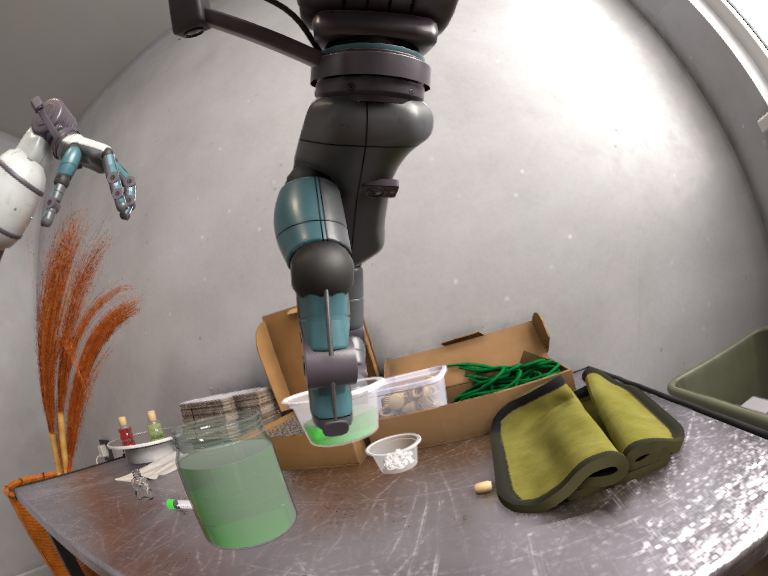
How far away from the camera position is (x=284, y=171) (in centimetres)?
68.1

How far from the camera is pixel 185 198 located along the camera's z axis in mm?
757

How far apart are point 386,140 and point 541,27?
0.827 meters

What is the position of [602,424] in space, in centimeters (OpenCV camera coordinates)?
(21.3, 13.3, 24.7)

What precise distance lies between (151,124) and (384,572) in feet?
4.412

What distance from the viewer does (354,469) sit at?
35.2 cm

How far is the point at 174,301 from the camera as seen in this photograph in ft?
2.397

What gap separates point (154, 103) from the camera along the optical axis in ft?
2.882

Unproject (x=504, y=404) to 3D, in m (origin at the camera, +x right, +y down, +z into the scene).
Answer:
(0.144, 0.139, 0.352)

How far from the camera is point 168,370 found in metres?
0.720

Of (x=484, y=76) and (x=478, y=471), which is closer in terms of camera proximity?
(x=478, y=471)

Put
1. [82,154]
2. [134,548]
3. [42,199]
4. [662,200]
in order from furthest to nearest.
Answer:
[42,199]
[662,200]
[82,154]
[134,548]

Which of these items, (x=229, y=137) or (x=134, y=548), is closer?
(x=134, y=548)

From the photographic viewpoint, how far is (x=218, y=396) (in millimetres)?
584

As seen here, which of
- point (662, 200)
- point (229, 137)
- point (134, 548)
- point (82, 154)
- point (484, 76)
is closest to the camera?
point (134, 548)

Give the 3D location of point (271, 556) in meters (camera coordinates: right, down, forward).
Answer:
(-0.087, 0.207, 0.180)

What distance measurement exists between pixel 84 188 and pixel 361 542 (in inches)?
65.40

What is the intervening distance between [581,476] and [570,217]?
19.70 inches

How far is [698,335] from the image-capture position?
0.438 meters

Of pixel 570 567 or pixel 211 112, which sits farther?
pixel 211 112

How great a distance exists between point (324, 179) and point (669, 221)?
0.694m

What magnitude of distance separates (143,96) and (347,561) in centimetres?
156.6

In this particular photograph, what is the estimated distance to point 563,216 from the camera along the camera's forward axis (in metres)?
0.534
